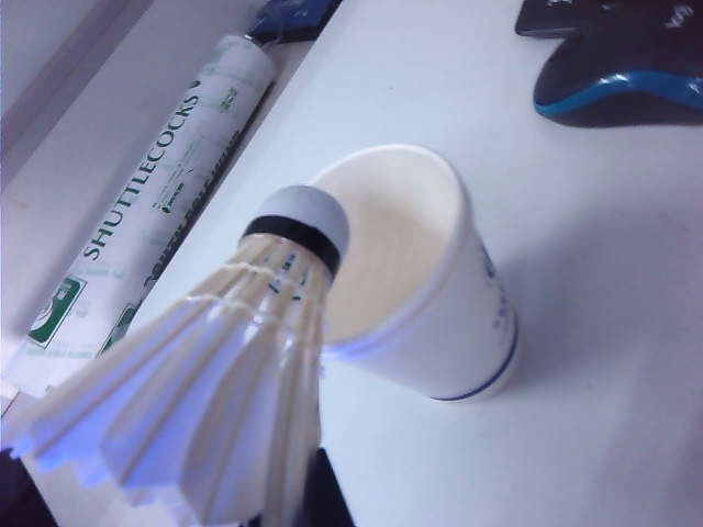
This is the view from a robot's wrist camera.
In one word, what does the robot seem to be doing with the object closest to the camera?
Placing
distance from camera to the badminton near (214, 412)? Roughly is fine.
About 8 cm from the camera.
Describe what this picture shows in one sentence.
A feathered shuttlecock is in front of a white paper cup on a white surface, with a long tube labelled "SHUTTLECOCKS" on the left and part of a black object with blue trim at the top right.
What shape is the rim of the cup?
The rim of the cup is round.
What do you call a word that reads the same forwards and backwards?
A word that reads the same in both directions is called a palindrome.
